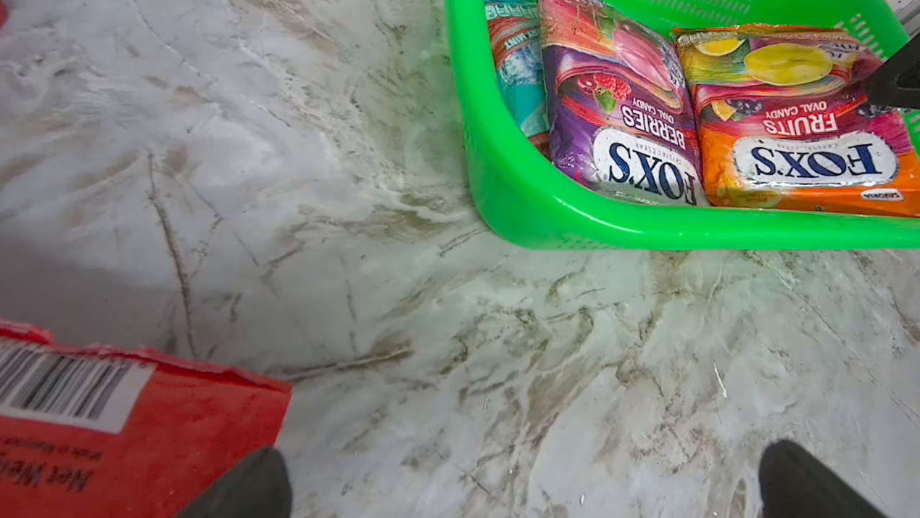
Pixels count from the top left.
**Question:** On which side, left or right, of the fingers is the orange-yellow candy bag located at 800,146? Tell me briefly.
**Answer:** Measured against the claw, the orange-yellow candy bag located at 800,146 lies right.

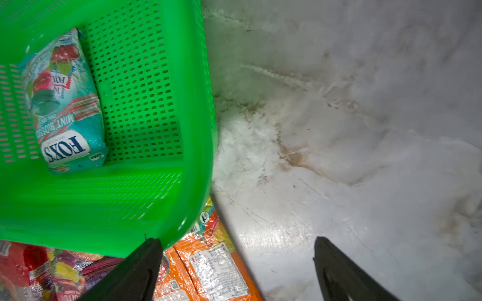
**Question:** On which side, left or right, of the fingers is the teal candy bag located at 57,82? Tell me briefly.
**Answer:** Measured against the claw, the teal candy bag located at 57,82 lies left.

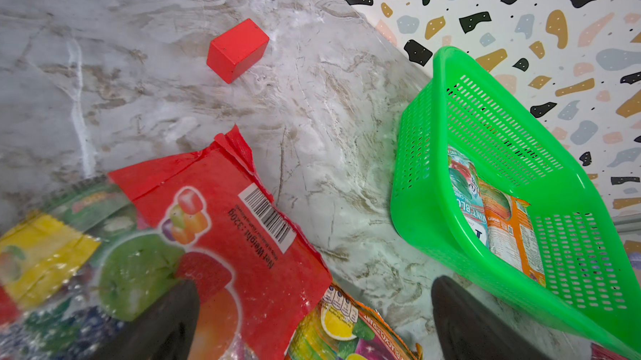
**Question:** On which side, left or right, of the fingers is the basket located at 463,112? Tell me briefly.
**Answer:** Measured against the claw, the basket located at 463,112 lies right.

